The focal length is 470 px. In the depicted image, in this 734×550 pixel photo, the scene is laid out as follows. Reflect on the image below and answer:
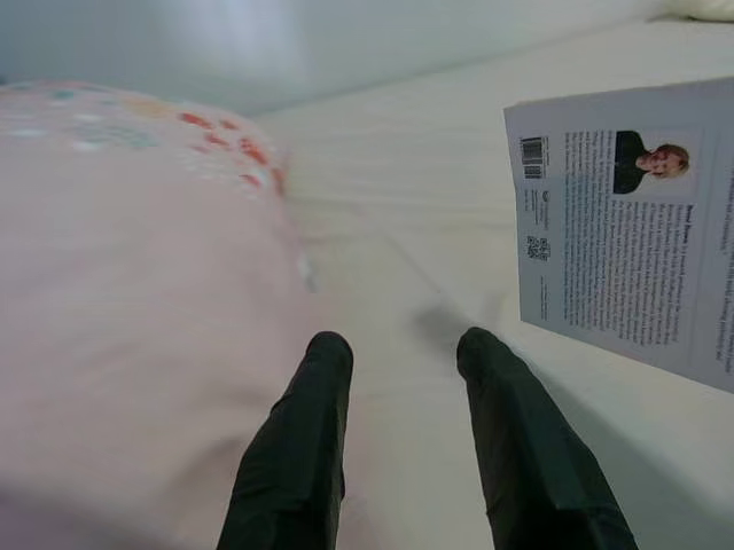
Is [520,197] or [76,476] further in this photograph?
[520,197]

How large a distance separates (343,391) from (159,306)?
13.2cm

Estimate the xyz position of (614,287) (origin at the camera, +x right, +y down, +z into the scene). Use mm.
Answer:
(111, 4, 213)

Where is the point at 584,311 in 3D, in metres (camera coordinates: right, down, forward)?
(0.105, 0.017, 0.230)

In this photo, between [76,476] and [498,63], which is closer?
[76,476]

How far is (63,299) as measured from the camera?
17.5cm

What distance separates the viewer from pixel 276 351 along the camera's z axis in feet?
0.711

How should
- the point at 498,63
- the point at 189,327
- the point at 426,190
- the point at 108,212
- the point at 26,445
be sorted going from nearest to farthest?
the point at 26,445
the point at 189,327
the point at 108,212
the point at 426,190
the point at 498,63

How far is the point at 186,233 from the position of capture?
0.250m

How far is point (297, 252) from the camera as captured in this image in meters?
0.371

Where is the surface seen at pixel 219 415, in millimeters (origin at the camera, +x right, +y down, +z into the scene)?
(-55, 50, 170)

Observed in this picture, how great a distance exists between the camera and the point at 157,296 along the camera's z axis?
19.6 cm

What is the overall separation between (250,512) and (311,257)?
0.406 meters

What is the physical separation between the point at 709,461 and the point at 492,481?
0.244 meters

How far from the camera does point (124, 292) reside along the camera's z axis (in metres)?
0.190

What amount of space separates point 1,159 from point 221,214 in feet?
0.386

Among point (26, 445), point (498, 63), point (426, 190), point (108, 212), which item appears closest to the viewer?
point (26, 445)

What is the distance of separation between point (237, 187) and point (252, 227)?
0.198 feet

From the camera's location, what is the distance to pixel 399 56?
0.880 meters

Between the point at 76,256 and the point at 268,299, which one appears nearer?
the point at 76,256

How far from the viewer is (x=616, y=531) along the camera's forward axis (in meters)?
0.060

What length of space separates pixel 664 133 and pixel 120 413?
8.63 inches

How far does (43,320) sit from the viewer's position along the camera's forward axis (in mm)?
165
